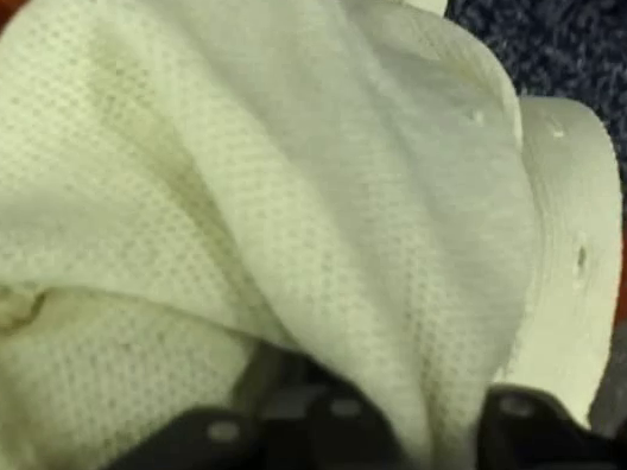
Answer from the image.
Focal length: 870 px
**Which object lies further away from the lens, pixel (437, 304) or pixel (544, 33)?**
pixel (544, 33)

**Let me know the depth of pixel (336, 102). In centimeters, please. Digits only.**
14.6

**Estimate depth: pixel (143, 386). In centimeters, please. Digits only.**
13.5

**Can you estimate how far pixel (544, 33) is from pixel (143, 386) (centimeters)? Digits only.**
42.5

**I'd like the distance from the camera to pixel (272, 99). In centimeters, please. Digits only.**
14.2

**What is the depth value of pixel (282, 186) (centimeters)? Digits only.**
13.6

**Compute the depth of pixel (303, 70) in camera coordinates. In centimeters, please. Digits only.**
14.6

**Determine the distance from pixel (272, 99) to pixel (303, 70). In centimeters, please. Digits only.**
0.8

